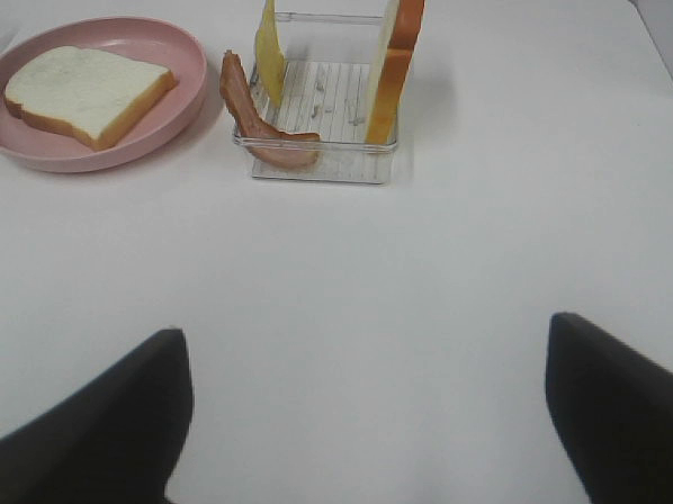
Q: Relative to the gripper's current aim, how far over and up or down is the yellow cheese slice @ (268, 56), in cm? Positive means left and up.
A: [7.6, 2.2]
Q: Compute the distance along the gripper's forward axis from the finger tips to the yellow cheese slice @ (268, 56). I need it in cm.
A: 44.1
